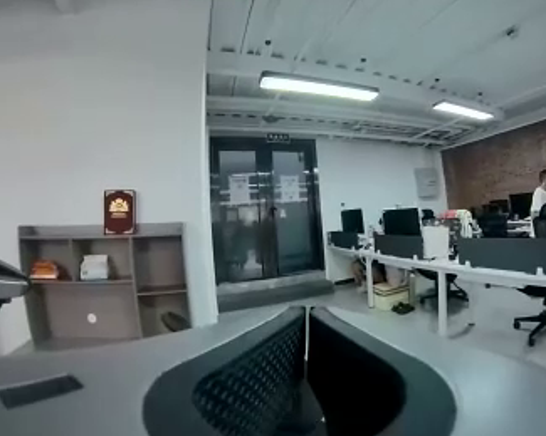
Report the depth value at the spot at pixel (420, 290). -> 3.36 m
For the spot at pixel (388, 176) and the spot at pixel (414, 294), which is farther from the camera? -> The spot at pixel (388, 176)
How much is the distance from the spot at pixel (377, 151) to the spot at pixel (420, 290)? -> 2.67 m
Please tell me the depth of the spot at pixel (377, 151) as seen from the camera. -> 4.50 m
